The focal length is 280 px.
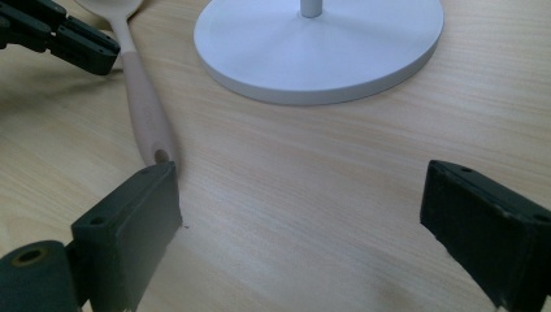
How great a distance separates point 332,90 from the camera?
182 millimetres

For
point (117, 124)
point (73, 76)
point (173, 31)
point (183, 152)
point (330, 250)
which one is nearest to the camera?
point (330, 250)

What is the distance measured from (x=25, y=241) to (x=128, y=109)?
4.05 inches

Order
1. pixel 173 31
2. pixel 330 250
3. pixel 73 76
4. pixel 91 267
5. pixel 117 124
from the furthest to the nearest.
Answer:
pixel 173 31, pixel 73 76, pixel 117 124, pixel 330 250, pixel 91 267

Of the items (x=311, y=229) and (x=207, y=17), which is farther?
(x=207, y=17)

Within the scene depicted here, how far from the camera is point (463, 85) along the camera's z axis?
185mm

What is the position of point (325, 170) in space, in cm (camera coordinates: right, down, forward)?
(2.8, 0.9, 15.8)

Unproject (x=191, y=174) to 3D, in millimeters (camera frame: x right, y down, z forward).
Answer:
(-49, 11, 167)

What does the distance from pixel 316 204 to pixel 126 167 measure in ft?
0.392

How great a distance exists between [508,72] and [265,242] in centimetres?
19.5

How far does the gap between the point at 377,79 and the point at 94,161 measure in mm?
192

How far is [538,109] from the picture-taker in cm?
16.6

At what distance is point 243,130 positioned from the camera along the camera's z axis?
0.604 ft

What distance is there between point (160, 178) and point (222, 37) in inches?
7.41

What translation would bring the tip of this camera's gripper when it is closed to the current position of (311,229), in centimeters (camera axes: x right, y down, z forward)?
(0.9, 3.0, 2.6)

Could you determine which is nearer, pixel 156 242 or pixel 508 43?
pixel 156 242

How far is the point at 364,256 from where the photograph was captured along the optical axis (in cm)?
12.8

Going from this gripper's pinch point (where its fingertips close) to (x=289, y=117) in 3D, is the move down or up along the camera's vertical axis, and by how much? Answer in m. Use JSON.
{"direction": "up", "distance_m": 0.032}

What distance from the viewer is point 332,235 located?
0.135 meters

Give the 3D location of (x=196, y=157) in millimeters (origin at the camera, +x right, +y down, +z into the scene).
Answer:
(-48, 1, 174)

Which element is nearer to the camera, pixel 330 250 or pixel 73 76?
pixel 330 250

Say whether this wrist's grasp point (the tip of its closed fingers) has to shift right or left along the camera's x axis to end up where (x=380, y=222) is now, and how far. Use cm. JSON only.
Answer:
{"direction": "right", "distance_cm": 4.2}

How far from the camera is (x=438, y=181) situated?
0.284 ft

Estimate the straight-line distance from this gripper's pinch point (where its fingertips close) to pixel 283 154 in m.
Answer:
0.057

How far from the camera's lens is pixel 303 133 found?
0.580 ft

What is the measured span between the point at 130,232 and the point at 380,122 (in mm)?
152

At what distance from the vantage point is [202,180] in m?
0.164
